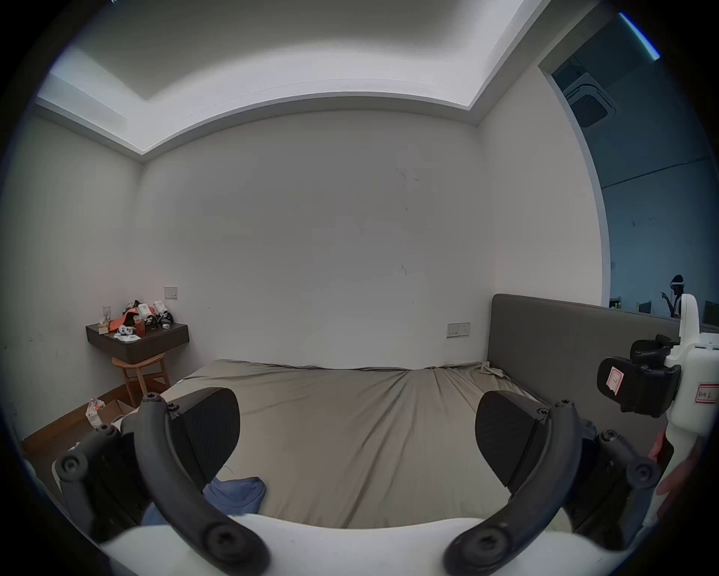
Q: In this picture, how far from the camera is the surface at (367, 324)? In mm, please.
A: 1314 mm
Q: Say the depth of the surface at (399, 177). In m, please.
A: 1.267 m
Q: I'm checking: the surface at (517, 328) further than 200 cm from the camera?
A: no
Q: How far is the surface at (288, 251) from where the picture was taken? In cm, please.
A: 128.0 cm
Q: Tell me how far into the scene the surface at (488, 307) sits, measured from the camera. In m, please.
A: 1.322 m
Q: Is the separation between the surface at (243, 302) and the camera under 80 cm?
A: no
